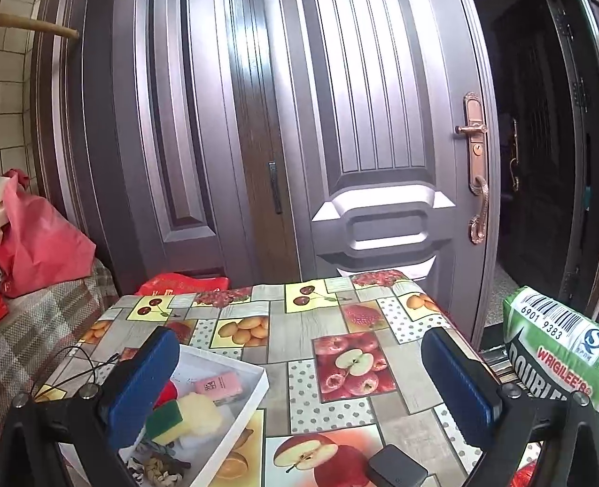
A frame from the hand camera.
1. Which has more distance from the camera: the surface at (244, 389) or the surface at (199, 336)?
The surface at (199, 336)
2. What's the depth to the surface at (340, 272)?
101.5 cm
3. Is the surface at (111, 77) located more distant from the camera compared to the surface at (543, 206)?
Nope
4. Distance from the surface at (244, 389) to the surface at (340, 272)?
65.4 cm
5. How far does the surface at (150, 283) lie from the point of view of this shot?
97.0 cm
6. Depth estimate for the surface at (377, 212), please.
94.7 cm
